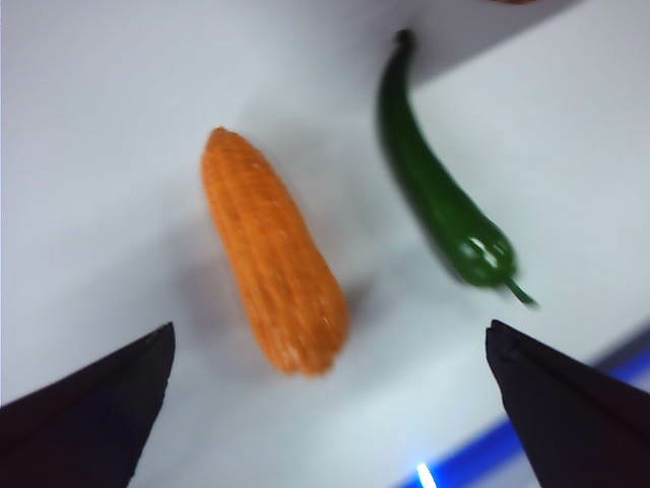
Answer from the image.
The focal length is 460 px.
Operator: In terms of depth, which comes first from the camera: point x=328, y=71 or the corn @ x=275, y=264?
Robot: The corn @ x=275, y=264.
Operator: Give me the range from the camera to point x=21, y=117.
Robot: About 284 mm.
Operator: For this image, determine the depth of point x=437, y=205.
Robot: About 234 mm.
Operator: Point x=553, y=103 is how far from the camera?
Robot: About 288 mm.
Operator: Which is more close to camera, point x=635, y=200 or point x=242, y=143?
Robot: Point x=242, y=143.
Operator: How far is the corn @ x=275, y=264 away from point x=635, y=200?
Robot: About 222 mm.
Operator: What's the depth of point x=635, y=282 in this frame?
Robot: About 269 mm.
